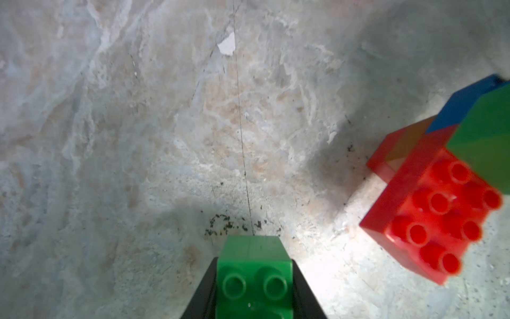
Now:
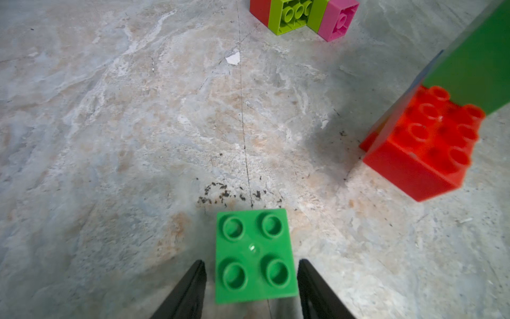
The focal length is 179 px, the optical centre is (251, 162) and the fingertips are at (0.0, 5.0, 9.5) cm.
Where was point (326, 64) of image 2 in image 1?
[344, 42]
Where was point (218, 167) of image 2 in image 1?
[220, 198]
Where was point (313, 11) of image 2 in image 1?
out of view
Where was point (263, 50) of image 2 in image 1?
[265, 25]
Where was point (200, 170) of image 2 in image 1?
[203, 202]
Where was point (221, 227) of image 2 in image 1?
[221, 285]
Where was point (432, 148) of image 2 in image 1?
[431, 242]
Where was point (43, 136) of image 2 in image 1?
[52, 174]
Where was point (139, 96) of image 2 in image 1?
[129, 116]
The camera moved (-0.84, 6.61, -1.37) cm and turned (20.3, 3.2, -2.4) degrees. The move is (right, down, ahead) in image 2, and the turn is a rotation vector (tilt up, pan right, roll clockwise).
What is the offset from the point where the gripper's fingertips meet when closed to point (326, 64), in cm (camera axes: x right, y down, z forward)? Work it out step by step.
Match in image 1: (344, 42)
Lens distortion: small
Corrected for the turn = (344, 42) rotated by (-20.3, -3.2, 2.4) degrees = (323, 124)
Shift in y = 124 - 64 = 60 px
Pixels from centre = 124 - 162 = -38 px
Depth = (focal length * move down - pixels from centre * move ahead) / shift = (179 * 6.61 - (-38) * (-1.37)) / 60 = (1183.19 - 52.06) / 60 = 1131.13 / 60 = 18.9 cm
Right of the camera ≈ 7.9 cm
Down from the camera ≈ -9.7 cm
From the fingertips = (right, down, depth) - fingertips = (7.9, -9.7, 18.9) - (0.0, 5.0, 9.5) = (7.9, -14.7, 9.4) cm
If I closed now, would that point be between the fingertips? no
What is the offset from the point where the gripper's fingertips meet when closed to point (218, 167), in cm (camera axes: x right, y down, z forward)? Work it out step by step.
Match in image 1: (220, 198)
Lens distortion: small
Corrected for the turn = (220, 198) rotated by (-20.3, -3.2, 2.4) degrees = (201, 272)
Shift in y = 272 - 167 = 105 px
Pixels from centre = 272 - 162 = 110 px
Depth = (focal length * move down - pixels from centre * move ahead) / shift = (179 * 6.61 - 110 * (-1.37)) / 105 = (1183.19 - (-150.7)) / 105 = 1333.89 / 105 = 12.7 cm
Right of the camera = (x - centre x) * depth / focal length = (218 - 251) * 12.7 / 179 = -2.3 cm
Down from the camera = (y - centre y) * depth / focal length = (167 - 162) * 12.7 / 179 = 0.4 cm
From the fingertips = (right, down, depth) - fingertips = (-2.3, 0.4, 12.7) - (0.0, 5.0, 9.5) = (-2.3, -4.6, 3.2) cm
If I closed now, would that point be between the fingertips? no
